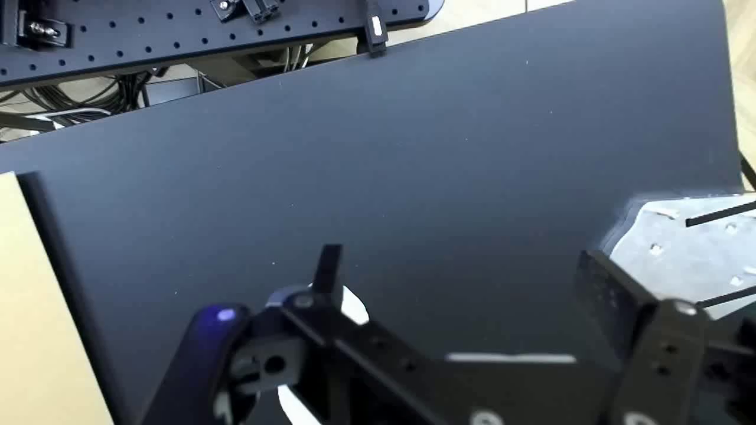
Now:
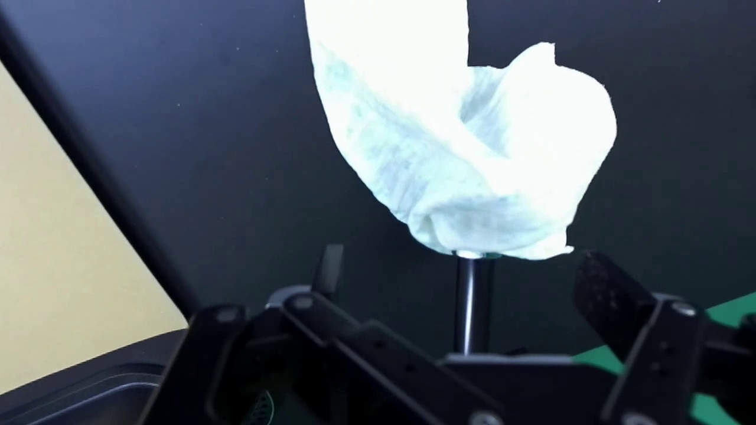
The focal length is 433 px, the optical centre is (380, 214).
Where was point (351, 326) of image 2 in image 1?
on the gripper
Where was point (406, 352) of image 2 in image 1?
on the gripper
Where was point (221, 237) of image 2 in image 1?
out of view
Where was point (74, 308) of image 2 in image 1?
out of view
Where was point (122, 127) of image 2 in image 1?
[142, 377]
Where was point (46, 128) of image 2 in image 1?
[93, 375]
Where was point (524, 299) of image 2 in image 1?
out of view
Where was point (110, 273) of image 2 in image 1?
out of view
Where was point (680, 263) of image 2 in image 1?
out of view
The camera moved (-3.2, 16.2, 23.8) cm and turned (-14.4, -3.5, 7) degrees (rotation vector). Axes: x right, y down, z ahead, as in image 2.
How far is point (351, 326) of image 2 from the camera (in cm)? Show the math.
In image 1: it moves with the camera, so can't triangulate
Depth ≈ 9.9 cm
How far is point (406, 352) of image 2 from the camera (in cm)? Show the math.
In image 1: it moves with the camera, so can't triangulate
Depth ≈ 8.9 cm
